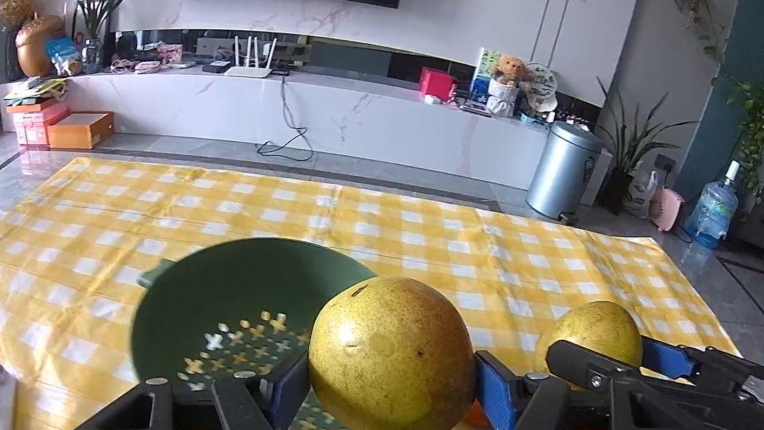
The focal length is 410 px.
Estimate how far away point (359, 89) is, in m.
1.62
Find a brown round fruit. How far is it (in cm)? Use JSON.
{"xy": [391, 352], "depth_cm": 12.0}
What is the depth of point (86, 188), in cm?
47.1
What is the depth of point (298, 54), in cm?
169.3
